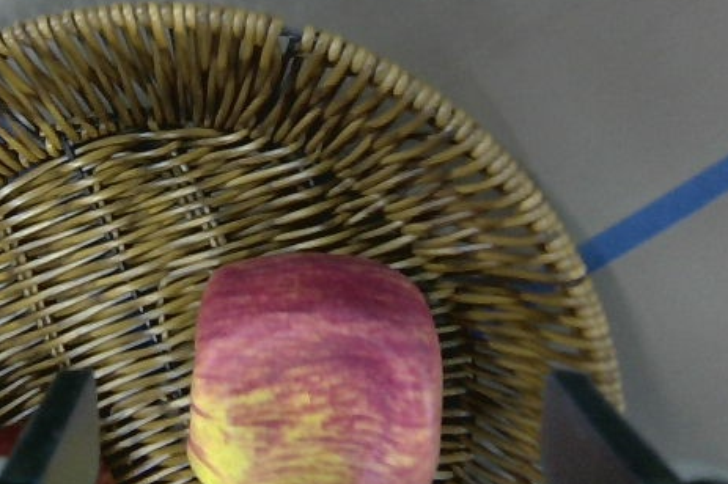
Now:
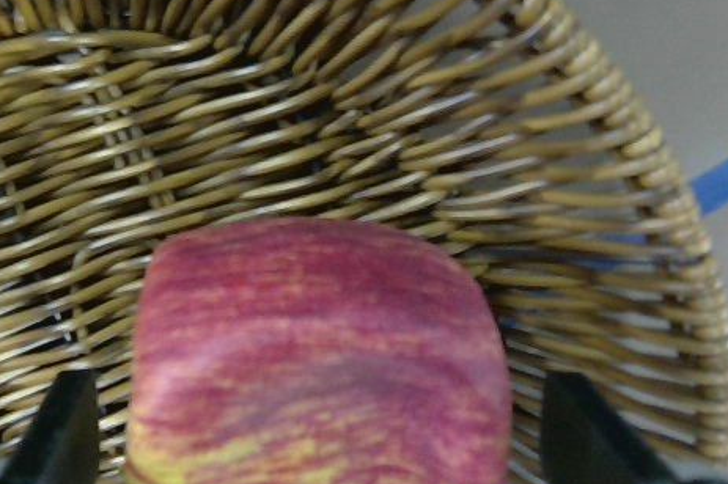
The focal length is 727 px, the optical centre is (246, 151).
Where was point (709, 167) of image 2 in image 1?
[615, 215]
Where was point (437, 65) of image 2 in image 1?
[397, 149]
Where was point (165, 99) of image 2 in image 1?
[219, 172]
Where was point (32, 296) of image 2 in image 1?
[131, 309]
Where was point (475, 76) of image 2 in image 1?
[421, 157]
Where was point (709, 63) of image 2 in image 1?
[607, 140]
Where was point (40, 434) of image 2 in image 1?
on the gripper
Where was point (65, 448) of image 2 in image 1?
on the gripper
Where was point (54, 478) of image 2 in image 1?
on the gripper
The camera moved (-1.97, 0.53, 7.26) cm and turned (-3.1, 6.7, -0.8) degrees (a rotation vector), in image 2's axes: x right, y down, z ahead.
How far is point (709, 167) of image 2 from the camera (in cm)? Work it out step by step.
Match in image 1: (615, 215)
Lens distortion: small
Without the rotation = (615, 215) rotated by (3.1, -6.7, 0.8) degrees = (512, 178)
Parallax in x = 512 - 709 = -197 px
Pixels from centre = 512 - 246 = 266 px
Depth = (focal length * move right - pixels from centre * move ahead) / parallax = (727 * (-1.97) - 266 * 7.26) / (-197) = (-1432.19 - 1931.16) / (-197) = -3363.35 / (-197) = 17.1 cm
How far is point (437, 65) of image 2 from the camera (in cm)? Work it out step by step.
Match in image 1: (397, 149)
Lens distortion: small
Without the rotation = (397, 149) rotated by (3.1, -6.7, 0.8) degrees = (310, 111)
Parallax in x = 310 - 437 = -127 px
Pixels from centre = 310 - 246 = 64 px
Depth = (focal length * move right - pixels from centre * move ahead) / parallax = (727 * (-1.97) - 64 * 7.26) / (-127) = (-1432.19 - 464.64) / (-127) = -1896.83 / (-127) = 14.9 cm
